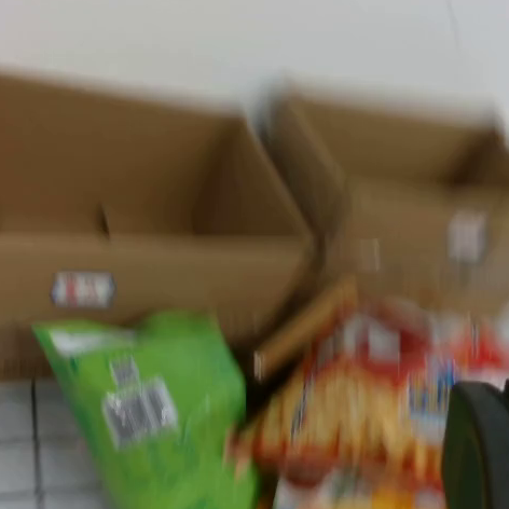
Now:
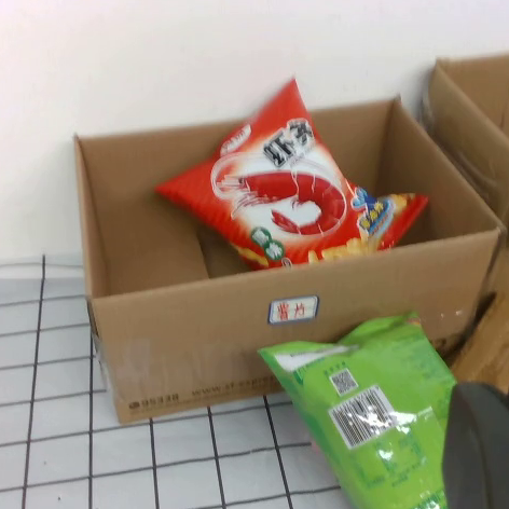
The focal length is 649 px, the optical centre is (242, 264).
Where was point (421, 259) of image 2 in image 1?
[229, 253]
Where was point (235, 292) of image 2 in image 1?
[16, 253]
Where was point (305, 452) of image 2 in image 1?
[68, 446]
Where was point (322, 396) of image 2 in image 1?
[98, 385]
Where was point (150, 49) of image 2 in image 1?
out of view
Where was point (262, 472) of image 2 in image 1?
[13, 465]
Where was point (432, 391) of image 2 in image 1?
[217, 393]
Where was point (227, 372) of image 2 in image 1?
out of view
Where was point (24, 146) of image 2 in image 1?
out of view
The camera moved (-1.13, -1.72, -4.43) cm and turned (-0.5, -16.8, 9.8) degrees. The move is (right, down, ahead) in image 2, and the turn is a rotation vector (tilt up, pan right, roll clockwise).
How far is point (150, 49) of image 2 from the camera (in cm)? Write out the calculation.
Same point in image 1: out of view, so can't triangulate
Depth ~ 56.0 cm
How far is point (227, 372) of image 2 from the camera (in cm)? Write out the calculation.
Same point in image 1: out of view, so can't triangulate
Depth ~ 51.8 cm
